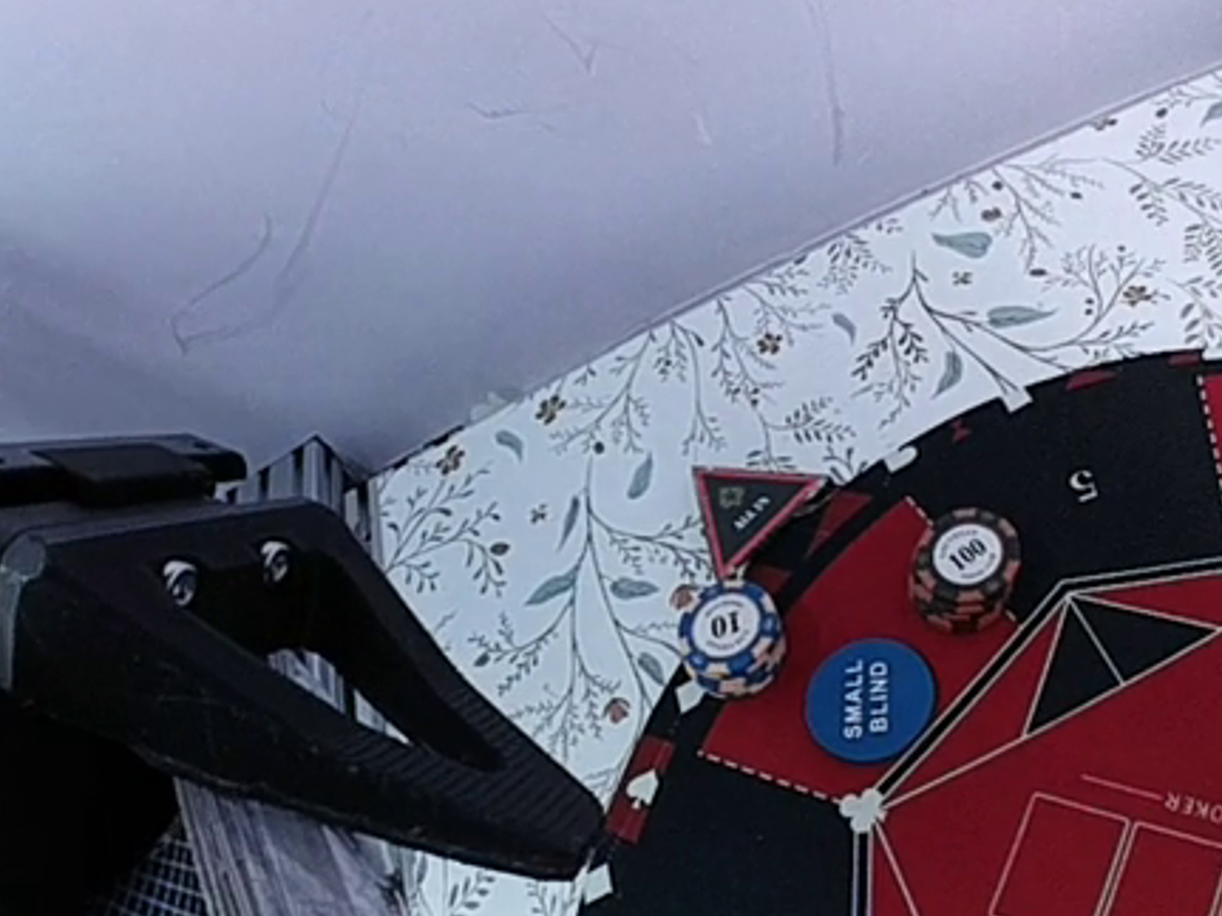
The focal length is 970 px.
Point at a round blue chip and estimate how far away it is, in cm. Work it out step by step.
Pixel: (869, 704)
Opposite edges: (823, 747), (917, 653)
Size in pixels = √((917 - 823)² + (747 - 653)²) = 133 px
True size ≈ 4.9 cm
Distance from the camera = focal length × true size / size in pixels = 970 × 4.9 / 133 = 35.7 cm
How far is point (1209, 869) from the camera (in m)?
0.26
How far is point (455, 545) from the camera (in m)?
0.49
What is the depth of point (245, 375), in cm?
54.8
